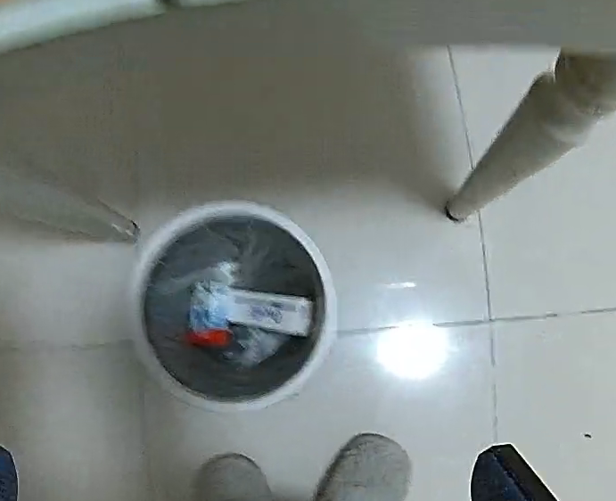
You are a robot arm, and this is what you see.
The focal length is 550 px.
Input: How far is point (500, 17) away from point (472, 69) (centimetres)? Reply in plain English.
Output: Approximately 78.1 centimeters.
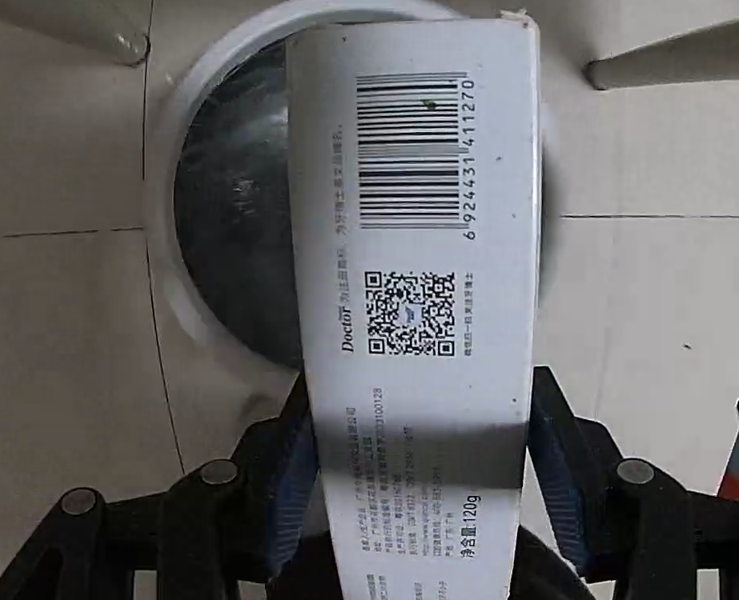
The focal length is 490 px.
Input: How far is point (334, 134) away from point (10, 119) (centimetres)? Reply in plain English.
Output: Approximately 64.9 centimeters.
